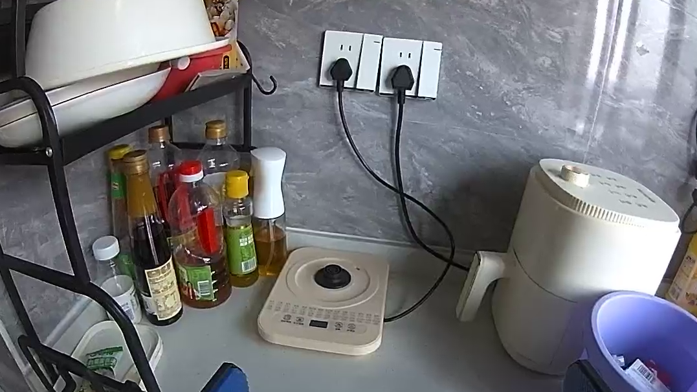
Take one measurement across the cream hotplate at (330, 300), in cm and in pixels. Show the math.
True span ~ 17.3 cm
Edges: (269, 293), (385, 307)
Apparent span = sqrt((385 - 269)**2 + (307 - 293)**2) = 117 px
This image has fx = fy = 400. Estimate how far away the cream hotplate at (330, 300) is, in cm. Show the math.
Distance = focal length * true span / apparent span = 400 * 17.3 / 117 = 59.1 cm
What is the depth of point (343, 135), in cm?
60.3
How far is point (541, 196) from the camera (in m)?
0.47
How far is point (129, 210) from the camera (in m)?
0.42
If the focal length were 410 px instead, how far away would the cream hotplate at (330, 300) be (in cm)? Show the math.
Distance = focal length * true span / apparent span = 410 * 17.3 / 117 = 60.6 cm
